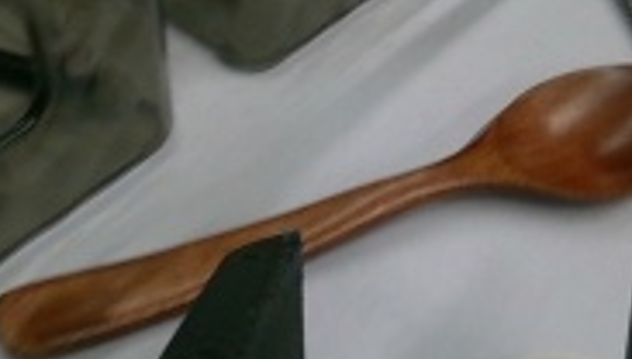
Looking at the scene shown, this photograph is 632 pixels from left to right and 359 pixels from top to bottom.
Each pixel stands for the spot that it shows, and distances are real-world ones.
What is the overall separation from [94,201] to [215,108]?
0.041 meters

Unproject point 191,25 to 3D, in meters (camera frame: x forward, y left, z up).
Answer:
(0.214, 0.033, 0.041)

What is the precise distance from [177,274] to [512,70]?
0.120m

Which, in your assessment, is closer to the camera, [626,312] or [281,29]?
[626,312]

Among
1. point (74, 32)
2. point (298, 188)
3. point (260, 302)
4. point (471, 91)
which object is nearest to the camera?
point (260, 302)

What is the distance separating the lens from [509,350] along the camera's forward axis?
0.538 feet

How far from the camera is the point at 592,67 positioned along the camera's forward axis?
20.9 centimetres

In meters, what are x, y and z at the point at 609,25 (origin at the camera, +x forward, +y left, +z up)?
(0.244, -0.097, 0.051)

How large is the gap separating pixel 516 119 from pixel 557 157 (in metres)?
0.015

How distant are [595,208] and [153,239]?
11.2 centimetres

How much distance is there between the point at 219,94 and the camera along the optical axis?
0.207 metres

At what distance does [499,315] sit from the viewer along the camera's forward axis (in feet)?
0.556

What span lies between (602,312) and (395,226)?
0.178 feet

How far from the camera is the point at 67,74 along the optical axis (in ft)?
0.503

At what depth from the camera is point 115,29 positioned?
157mm

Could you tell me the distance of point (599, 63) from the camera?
0.231 metres

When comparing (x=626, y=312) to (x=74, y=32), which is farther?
(x=626, y=312)

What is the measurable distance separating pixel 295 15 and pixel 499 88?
2.45 inches

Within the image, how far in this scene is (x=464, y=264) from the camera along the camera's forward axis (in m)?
0.178

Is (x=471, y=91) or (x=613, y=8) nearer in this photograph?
(x=471, y=91)

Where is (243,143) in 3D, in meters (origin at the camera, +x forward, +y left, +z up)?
(0.197, 0.018, 0.009)

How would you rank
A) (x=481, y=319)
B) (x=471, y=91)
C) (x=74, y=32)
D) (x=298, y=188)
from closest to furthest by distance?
(x=74, y=32) → (x=481, y=319) → (x=298, y=188) → (x=471, y=91)

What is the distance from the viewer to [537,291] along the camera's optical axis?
17.5 cm
